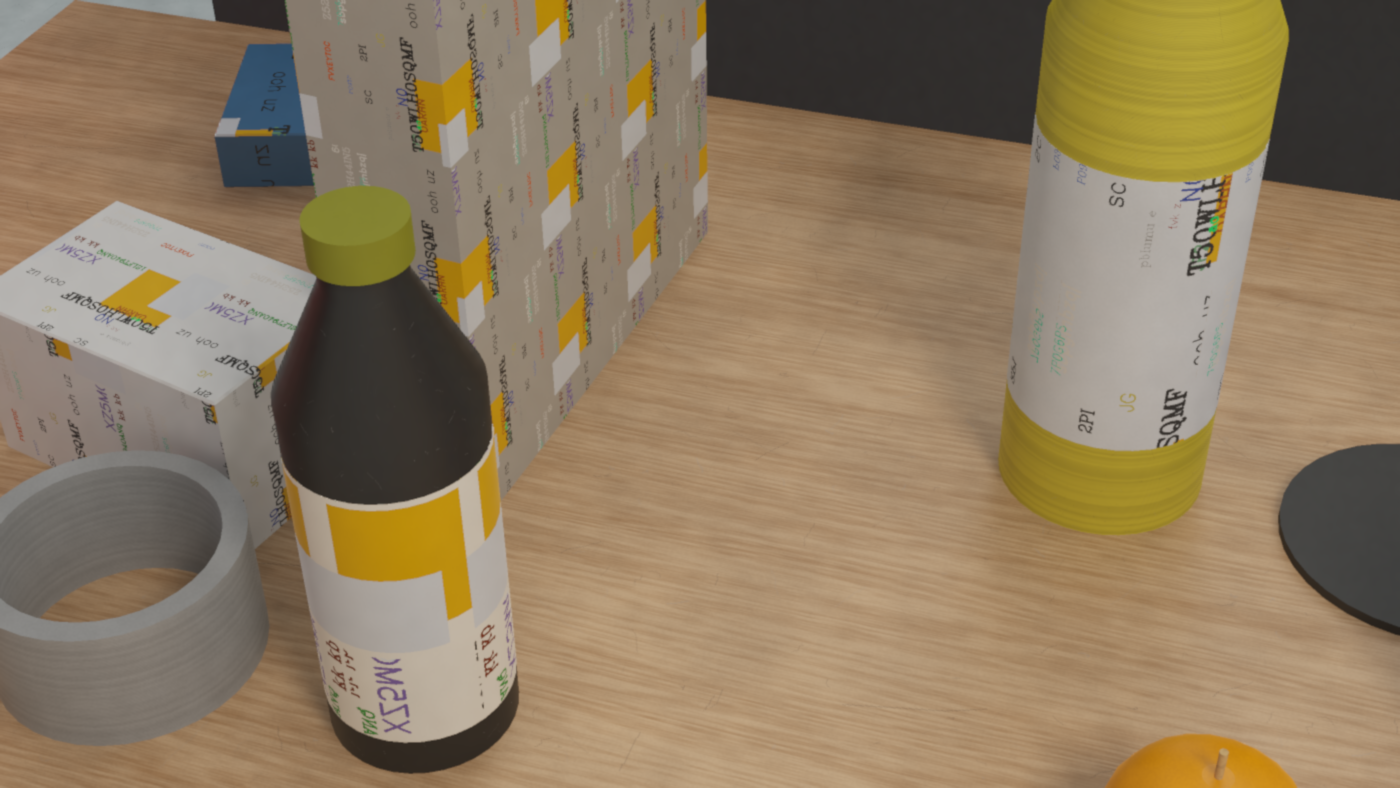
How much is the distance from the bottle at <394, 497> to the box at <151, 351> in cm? About 17.5 cm.
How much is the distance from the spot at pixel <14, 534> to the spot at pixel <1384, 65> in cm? About 70.8 cm.
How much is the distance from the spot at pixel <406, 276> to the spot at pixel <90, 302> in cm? About 22.0 cm.
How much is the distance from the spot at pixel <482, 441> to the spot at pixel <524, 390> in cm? About 15.6 cm.
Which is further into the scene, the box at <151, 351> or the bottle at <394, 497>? The box.
